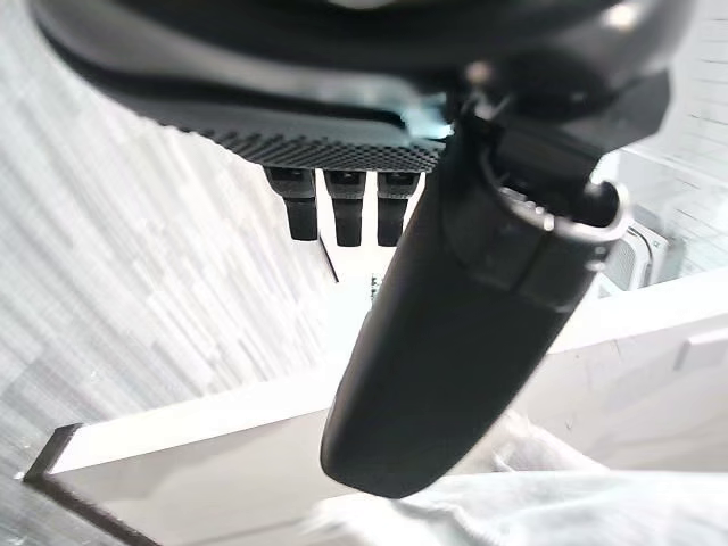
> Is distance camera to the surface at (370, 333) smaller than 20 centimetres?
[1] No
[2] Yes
2
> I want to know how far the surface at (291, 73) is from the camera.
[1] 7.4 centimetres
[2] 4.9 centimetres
2
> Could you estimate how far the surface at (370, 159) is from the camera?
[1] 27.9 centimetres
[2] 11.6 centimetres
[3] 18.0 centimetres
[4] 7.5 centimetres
4
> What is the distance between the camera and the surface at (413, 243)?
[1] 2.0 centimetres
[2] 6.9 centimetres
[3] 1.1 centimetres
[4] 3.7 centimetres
2
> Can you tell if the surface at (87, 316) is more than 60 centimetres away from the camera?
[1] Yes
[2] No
1
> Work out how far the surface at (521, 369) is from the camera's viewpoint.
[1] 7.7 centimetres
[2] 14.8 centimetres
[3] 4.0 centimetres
1
